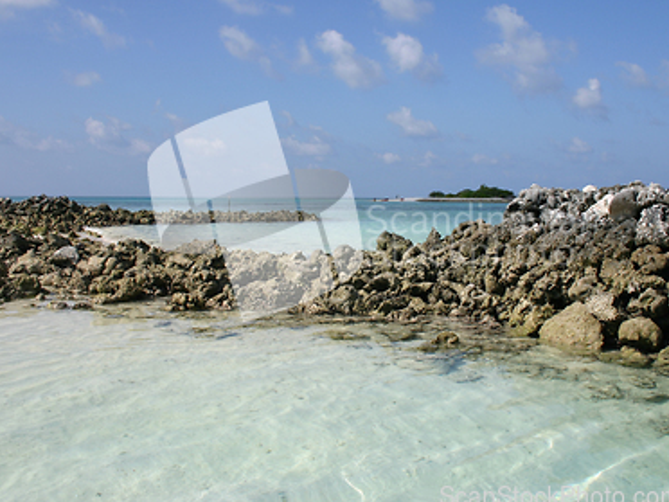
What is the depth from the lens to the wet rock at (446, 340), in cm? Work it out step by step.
Edge pixels: (430, 341), (459, 341)
Actual size across the view ≈ 32.8 cm
Size in pixels = 459 − 430 = 29 px
Focal length ≈ 500 px
Distance = focal length × actual size / size in pixels = 500 × 32.8 / 29 = 565.5 cm
